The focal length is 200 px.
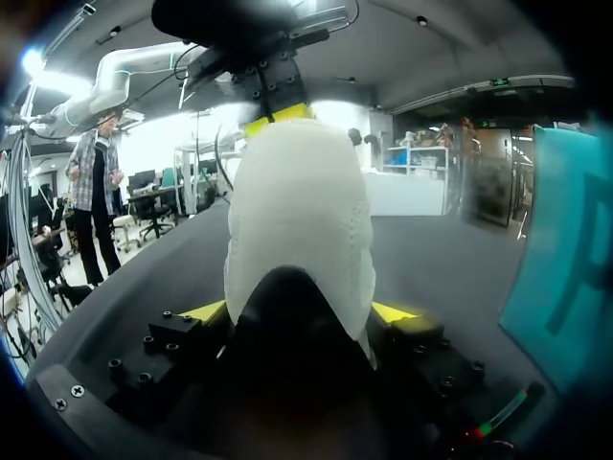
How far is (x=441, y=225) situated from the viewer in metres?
0.37

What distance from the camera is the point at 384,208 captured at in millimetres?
444

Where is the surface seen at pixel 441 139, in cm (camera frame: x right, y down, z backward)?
(239.4, -157.5, -253.9)

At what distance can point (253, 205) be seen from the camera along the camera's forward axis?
73 mm

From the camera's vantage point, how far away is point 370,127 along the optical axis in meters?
4.42

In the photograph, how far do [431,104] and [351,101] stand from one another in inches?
78.22

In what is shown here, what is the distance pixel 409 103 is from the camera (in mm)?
3456

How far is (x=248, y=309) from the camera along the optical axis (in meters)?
0.07

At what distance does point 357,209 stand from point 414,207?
0.47 metres

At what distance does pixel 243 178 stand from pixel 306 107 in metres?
0.07

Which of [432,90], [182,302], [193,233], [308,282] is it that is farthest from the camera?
[432,90]

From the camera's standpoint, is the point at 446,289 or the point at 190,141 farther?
the point at 190,141

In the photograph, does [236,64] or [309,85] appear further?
[309,85]

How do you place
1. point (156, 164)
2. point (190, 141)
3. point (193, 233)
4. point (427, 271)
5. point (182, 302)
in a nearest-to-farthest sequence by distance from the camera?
1. point (182, 302)
2. point (427, 271)
3. point (193, 233)
4. point (190, 141)
5. point (156, 164)

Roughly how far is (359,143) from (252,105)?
4961mm

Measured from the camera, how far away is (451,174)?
2.55 metres

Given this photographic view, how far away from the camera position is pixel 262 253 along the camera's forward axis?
0.07 m

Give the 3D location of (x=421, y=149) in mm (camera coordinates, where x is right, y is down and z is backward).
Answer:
(2324, -1587, -3102)

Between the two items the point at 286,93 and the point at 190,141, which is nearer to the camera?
the point at 286,93

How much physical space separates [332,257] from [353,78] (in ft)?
16.73

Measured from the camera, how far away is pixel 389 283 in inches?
7.06

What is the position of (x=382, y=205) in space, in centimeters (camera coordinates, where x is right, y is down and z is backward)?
(19.3, -6.3, -44.1)

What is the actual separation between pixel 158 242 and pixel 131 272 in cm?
11.5
